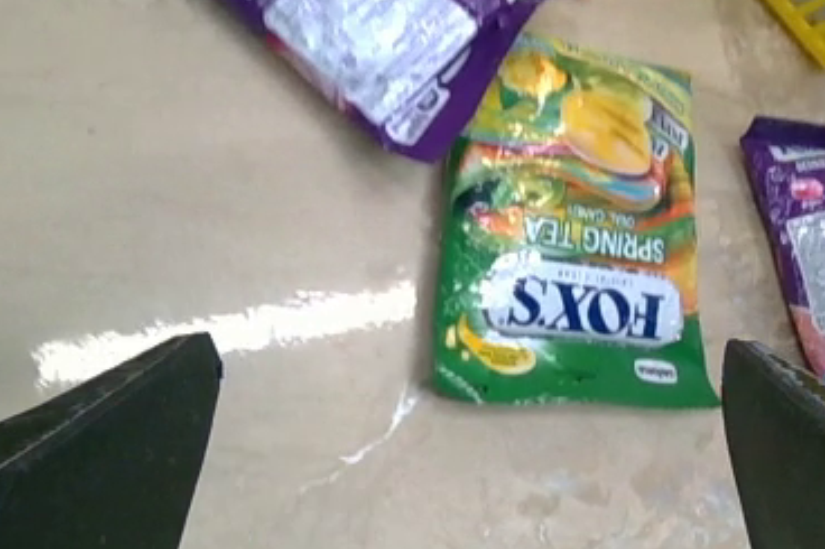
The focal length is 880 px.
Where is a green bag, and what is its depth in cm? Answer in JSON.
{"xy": [572, 231], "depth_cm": 35.4}
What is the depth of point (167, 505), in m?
0.126
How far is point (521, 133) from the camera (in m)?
0.350
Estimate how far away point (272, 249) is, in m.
0.318
